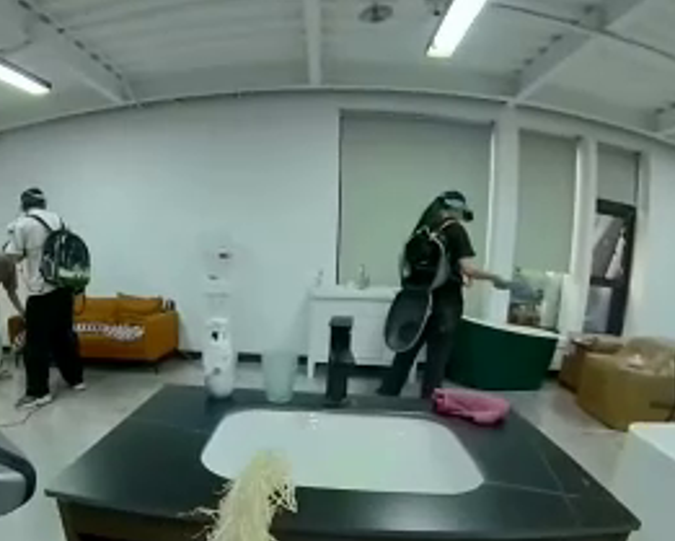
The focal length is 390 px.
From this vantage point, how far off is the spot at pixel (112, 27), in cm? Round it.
It's 263 centimetres away.
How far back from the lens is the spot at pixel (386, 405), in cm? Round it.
79 centimetres.
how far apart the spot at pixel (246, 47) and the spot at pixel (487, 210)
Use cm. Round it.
270 centimetres
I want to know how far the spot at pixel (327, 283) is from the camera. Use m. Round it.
3.87 metres from the camera.
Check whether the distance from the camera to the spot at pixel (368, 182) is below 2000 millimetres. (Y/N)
N
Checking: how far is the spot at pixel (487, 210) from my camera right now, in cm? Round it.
I'd say 410 centimetres.
